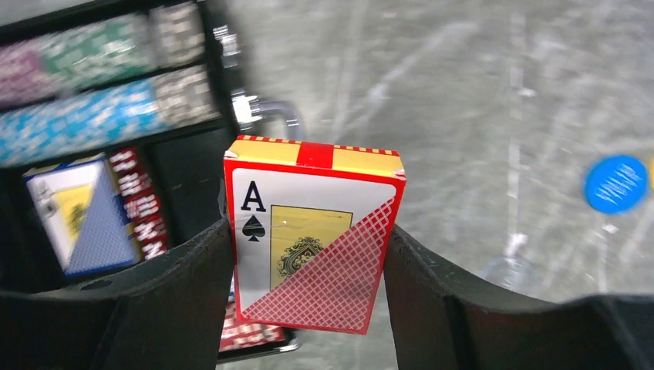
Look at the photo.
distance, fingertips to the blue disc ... 279 millimetres
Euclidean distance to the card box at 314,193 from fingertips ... 34 millimetres
